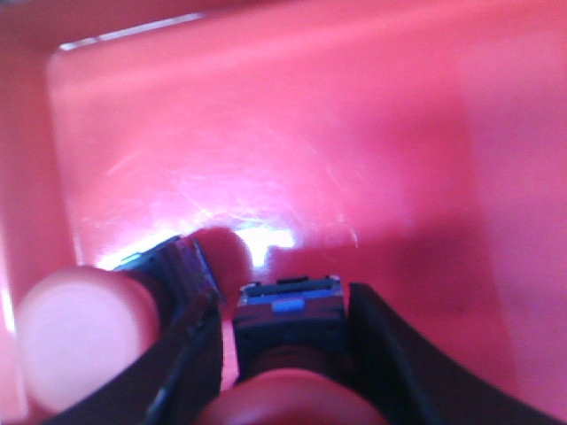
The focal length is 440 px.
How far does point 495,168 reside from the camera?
0.584 feet

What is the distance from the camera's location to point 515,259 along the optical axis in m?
0.176

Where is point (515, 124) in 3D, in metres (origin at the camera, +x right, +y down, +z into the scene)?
(0.095, -0.032, 0.178)

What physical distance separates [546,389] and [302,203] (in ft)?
0.397

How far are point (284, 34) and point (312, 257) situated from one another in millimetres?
95

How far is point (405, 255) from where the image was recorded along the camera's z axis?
0.589ft

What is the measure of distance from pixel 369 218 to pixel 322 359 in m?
0.094

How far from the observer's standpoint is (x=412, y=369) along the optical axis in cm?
7.5

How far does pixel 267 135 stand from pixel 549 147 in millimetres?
114

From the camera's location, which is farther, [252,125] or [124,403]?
[252,125]

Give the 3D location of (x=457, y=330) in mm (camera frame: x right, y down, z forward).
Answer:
(71, 52, 177)

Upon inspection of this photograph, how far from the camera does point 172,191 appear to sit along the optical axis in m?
0.189

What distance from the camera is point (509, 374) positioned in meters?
0.174

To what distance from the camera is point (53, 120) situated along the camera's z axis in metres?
0.194

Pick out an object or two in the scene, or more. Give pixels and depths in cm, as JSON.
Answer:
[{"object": "button", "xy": [288, 320], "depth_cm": 10.2}, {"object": "red tray", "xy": [292, 133], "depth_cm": 18.5}]

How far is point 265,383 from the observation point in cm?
7.2

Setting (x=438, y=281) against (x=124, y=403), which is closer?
(x=124, y=403)
